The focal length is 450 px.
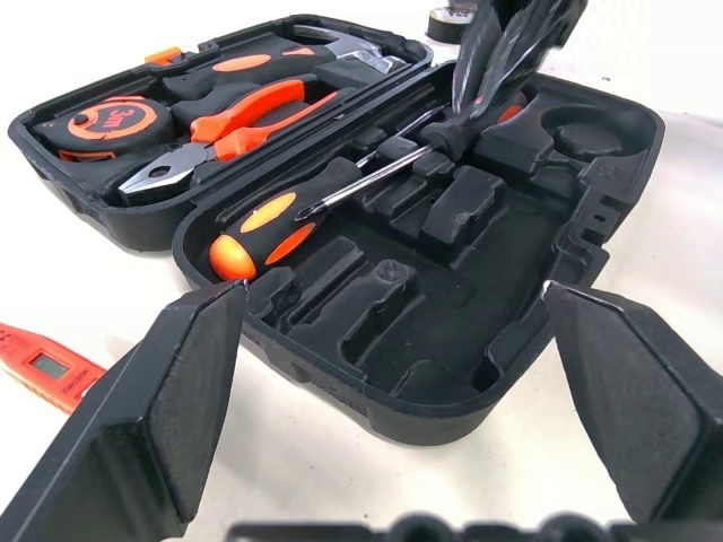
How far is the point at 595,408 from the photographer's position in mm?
82

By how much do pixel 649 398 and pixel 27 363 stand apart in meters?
0.189

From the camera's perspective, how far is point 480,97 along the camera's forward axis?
21.1cm

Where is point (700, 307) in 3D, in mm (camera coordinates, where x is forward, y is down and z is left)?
(181, 15, -139)

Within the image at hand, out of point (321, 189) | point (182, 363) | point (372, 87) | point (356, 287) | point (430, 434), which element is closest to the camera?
point (182, 363)

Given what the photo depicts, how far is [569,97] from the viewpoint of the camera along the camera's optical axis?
0.244 meters

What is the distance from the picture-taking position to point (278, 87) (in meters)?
0.266

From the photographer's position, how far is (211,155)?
0.736 feet

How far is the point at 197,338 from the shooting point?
7.3 centimetres

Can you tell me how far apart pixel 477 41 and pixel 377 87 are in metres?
0.075

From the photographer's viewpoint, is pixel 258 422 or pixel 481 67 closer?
pixel 258 422

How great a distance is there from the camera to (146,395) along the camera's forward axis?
60mm

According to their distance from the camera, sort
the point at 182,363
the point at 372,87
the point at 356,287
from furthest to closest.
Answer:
the point at 372,87 → the point at 356,287 → the point at 182,363

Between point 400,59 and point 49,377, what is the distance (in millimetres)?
254

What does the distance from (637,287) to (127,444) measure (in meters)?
0.198

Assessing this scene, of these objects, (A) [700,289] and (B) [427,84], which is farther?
(B) [427,84]

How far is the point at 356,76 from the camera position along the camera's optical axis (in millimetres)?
282

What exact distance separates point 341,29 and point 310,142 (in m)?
0.156

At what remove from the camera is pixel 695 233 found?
0.696 feet

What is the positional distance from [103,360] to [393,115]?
0.633 feet

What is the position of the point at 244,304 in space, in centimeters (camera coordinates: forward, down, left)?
(10.3, 0.7, 2.7)

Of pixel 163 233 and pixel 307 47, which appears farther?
pixel 307 47

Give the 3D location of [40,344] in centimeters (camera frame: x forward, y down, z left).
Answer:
(16.4, 2.7, 12.0)
